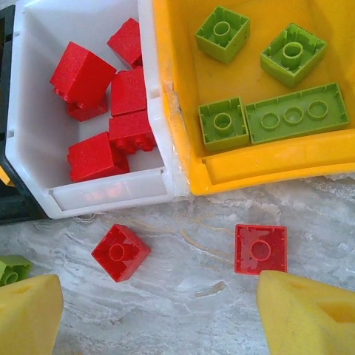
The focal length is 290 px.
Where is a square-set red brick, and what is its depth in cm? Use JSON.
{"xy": [259, 248], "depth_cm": 18.7}
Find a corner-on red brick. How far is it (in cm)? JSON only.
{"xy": [120, 251], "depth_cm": 22.4}
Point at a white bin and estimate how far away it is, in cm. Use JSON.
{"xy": [108, 193], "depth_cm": 21.6}
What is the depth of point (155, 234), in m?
0.24
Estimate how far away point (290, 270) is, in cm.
19.7
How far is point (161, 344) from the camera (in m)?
0.22
